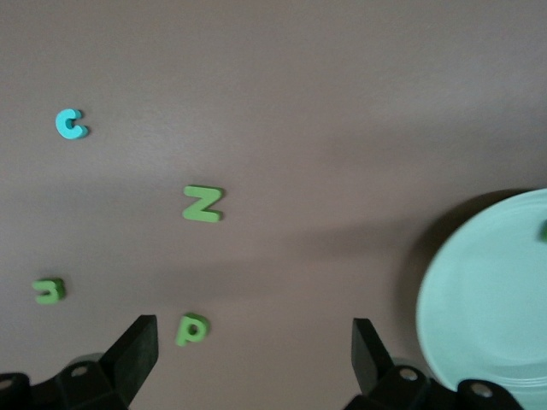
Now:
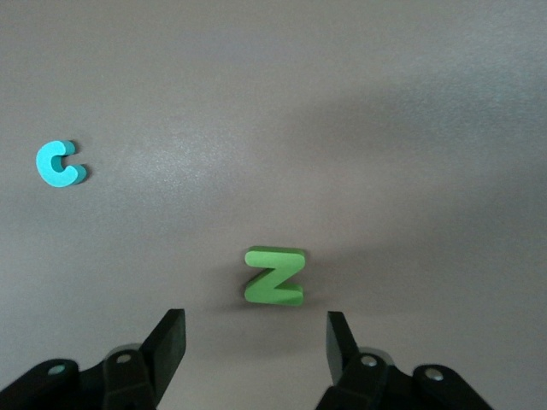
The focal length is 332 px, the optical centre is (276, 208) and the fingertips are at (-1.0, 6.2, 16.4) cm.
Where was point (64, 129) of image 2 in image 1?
[75, 101]
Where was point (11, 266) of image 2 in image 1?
[32, 190]
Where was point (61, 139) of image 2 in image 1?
[73, 108]
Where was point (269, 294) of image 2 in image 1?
[197, 214]
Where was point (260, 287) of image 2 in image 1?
[192, 209]
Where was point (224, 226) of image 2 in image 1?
[173, 170]
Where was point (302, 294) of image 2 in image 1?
[217, 215]
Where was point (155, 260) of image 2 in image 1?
[128, 190]
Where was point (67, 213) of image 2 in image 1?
[73, 157]
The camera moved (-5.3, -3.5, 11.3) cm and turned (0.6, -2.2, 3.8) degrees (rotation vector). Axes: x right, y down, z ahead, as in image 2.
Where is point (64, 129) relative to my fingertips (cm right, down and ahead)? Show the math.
In image 1: (75, 101)
Lens distortion: small
Corrected for the turn = (75, 101) rotated by (-0.6, 2.2, -3.8) degrees = (86, 120)
Disparity in x = 86 − 64 = 22 px
Pixels from centre = 86 − 276 = -190 px
Depth = (focal length × move right − pixels from centre × move ahead) / disparity = (332 × (-5.3) − (-190) × 11.3) / 22 = (-1759.6 − (-2147)) / 22 = 387.4 / 22 = 17.6 cm
Right of the camera = (x − centre x) × depth / focal length = (64 − 276) × 17.6 / 332 = -11.2 cm
Down from the camera = (y − centre y) × depth / focal length = (129 − 208) × 17.6 / 332 = -4.2 cm
From the fingertips = (right, down, depth) − fingertips = (-11.2, -4.2, 17.6) − (-1.0, 6.2, 16.4) = (-10.2, -10.4, 1.2) cm
Is that point where the fingertips would close? no
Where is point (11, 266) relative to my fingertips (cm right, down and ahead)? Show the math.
In image 1: (32, 190)
Lens distortion: small
Corrected for the turn = (32, 190) rotated by (-0.6, 2.2, -3.8) degrees = (51, 209)
Disparity in y = 209 − 266 = -57 px
Pixels from centre = 209 − 208 = 1 px
Depth = (focal length × move down − pixels from centre × move ahead) / disparity = (332 × (-3.5) − 1 × 11.3) / (-57) = (-1162 − 11.3) / (-57) = -1173.3 / (-57) = 20.6 cm
Right of the camera = (x − centre x) × depth / focal length = (11 − 276) × 20.6 / 332 = -16.4 cm
Down from the camera = (y − centre y) × depth / focal length = (266 − 208) × 20.6 / 332 = 3.6 cm
From the fingertips = (right, down, depth) − fingertips = (-16.4, 3.6, 20.6) − (-1.0, 6.2, 16.4) = (-15.4, -2.6, 4.2) cm
Is that point where the fingertips would close? no
